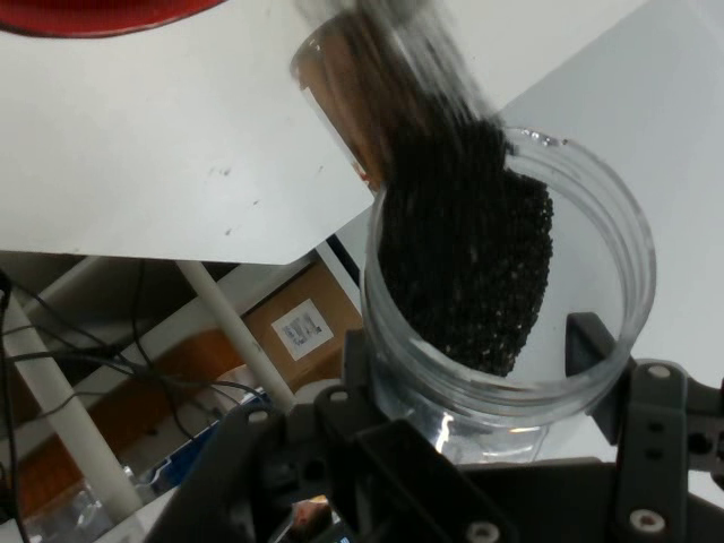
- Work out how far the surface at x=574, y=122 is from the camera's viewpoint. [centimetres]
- Close to 92.8cm.
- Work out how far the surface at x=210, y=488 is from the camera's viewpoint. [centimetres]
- Close to 11.4cm.
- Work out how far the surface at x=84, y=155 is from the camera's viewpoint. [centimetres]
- Close to 36.5cm.
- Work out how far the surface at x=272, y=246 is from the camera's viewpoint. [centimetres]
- Close to 76.0cm.
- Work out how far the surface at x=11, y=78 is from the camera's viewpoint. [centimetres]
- Close to 28.2cm.
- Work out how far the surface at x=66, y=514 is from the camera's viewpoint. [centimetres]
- Close to 135.0cm.
